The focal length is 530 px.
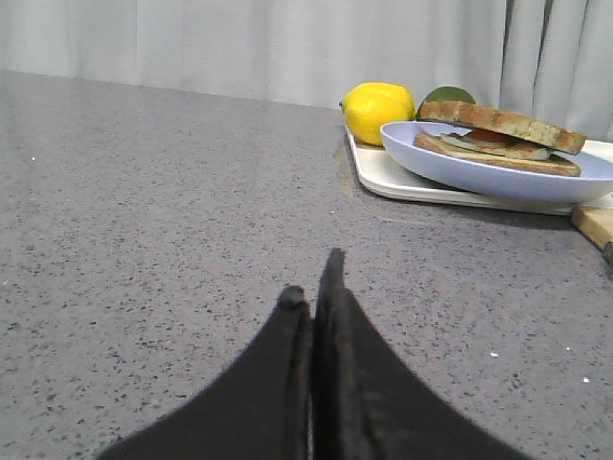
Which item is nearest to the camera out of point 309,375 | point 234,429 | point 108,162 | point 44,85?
point 234,429

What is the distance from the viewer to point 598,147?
2.254 ft

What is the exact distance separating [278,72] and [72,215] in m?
0.461

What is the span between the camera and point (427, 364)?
0.842 feet

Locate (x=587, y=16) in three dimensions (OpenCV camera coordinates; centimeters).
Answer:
(39.9, -30.2, 73.2)

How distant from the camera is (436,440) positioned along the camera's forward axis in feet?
0.201

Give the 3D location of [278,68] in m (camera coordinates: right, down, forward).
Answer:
(-0.039, -0.231, 0.750)

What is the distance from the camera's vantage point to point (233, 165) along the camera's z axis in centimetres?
49.3

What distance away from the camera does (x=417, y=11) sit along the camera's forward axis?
0.717 metres

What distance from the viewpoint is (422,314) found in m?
0.294

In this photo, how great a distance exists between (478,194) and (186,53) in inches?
19.00

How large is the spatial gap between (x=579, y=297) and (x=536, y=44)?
1.732 feet

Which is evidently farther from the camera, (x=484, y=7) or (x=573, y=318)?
(x=484, y=7)

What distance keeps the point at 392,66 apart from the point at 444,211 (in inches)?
14.89

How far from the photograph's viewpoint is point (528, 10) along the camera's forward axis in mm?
708

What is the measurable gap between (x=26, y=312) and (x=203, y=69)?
1.816 feet

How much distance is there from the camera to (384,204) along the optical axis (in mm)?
441

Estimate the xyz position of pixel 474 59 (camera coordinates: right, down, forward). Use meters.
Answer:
(0.240, -0.243, 0.743)

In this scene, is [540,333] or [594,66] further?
[594,66]

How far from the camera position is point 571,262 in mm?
376

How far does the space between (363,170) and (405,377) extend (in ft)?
1.452

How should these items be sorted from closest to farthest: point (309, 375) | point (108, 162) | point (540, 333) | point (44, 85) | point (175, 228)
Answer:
point (309, 375)
point (540, 333)
point (175, 228)
point (108, 162)
point (44, 85)

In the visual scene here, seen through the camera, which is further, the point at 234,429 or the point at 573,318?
the point at 573,318
